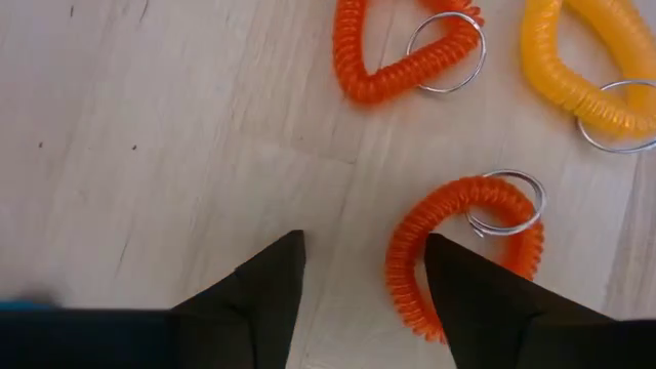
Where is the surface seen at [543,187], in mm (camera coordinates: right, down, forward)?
(65, 0, 101)

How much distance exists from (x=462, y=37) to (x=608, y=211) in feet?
0.228

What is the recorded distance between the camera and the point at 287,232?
3.89 inches

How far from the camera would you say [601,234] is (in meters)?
0.101

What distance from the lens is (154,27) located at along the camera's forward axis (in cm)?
9.8

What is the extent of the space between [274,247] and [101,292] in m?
0.056

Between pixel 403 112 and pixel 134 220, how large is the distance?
87mm

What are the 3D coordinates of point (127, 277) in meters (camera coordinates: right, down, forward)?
(-0.061, 0.027, 0.099)

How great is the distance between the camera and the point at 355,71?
9.7 cm

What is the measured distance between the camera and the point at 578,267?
0.328 ft

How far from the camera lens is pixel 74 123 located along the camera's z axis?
98 millimetres

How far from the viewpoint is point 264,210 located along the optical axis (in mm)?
99

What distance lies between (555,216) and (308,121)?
0.081m

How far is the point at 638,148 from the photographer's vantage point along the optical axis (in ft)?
0.326

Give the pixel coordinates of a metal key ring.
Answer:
(541,203)
